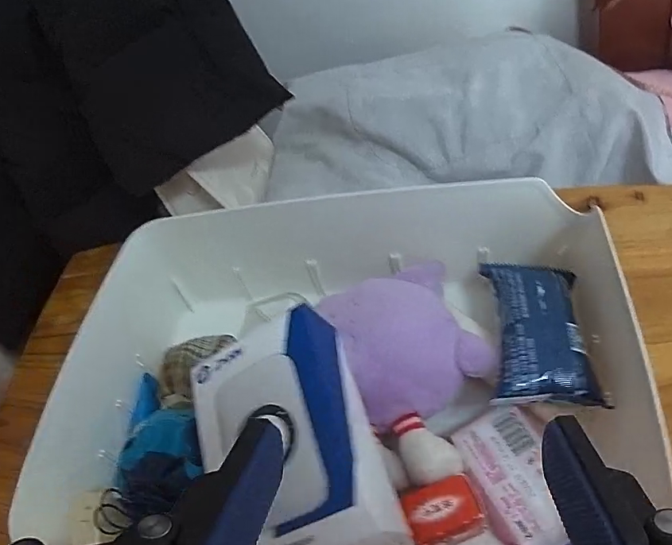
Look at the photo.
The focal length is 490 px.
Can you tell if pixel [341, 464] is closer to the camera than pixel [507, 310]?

yes

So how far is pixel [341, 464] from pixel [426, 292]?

11.4 centimeters

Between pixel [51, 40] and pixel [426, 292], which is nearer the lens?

pixel [426, 292]

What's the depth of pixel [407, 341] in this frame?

24.0 centimeters

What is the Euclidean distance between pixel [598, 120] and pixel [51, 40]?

55.7 centimeters

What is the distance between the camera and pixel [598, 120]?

46.9 centimeters

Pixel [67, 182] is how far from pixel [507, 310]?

42.8 centimeters

